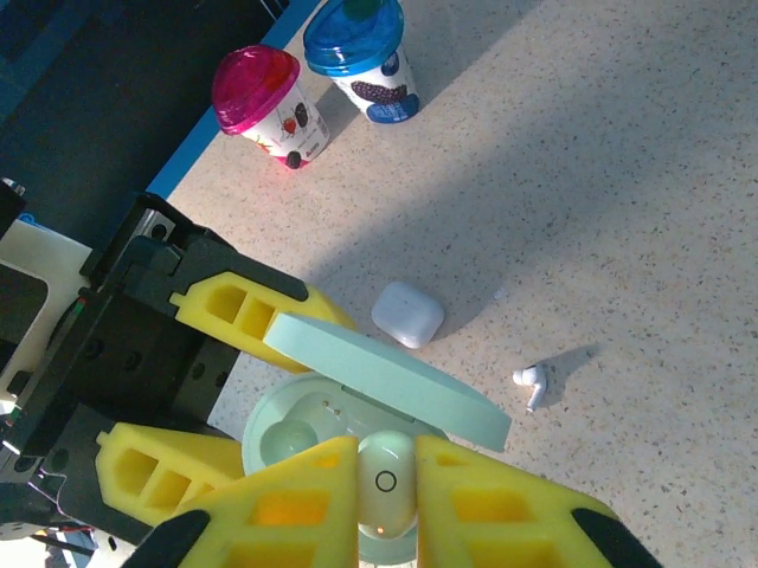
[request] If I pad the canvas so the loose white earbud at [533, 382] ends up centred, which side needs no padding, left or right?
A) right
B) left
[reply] B
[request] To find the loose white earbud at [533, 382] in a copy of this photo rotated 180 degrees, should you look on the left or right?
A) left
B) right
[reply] A
